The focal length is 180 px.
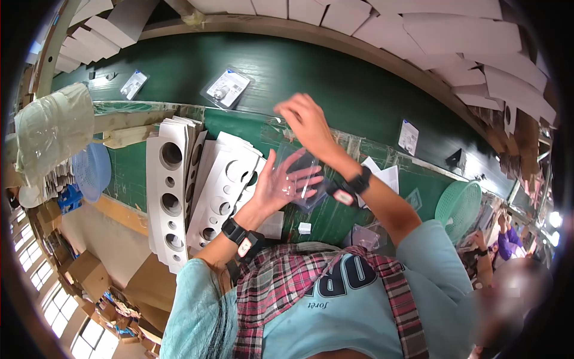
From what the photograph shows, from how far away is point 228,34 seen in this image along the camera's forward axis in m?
0.403

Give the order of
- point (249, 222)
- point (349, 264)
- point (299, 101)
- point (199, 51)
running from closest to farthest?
point (349, 264) → point (299, 101) → point (249, 222) → point (199, 51)

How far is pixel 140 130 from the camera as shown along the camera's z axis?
0.966ft

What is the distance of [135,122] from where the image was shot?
0.892ft

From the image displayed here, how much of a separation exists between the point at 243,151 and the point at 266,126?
84mm

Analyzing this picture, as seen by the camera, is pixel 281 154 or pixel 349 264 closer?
pixel 349 264

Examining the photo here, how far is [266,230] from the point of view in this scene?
54.0 centimetres

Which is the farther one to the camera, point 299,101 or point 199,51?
point 199,51

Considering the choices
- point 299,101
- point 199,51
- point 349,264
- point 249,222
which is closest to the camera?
point 349,264

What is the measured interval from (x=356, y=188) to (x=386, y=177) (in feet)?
0.806

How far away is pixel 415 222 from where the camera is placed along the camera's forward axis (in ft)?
0.888

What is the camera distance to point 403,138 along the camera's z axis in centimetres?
44.3

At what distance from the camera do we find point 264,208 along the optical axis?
35.4cm

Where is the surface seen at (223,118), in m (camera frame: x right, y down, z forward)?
(-0.157, -0.139, 0.447)

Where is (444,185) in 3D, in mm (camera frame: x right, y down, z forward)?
(612, 51, 502)

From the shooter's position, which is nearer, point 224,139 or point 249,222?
point 249,222

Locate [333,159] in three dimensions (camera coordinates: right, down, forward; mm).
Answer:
(87, -22, 316)

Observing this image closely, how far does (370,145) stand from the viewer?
0.465m

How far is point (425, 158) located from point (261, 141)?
21.52 inches

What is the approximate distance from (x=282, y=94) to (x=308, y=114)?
212 millimetres

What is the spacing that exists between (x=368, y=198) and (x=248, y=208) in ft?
0.748

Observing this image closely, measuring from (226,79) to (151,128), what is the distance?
22.0 cm

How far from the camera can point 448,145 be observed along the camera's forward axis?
1.586ft
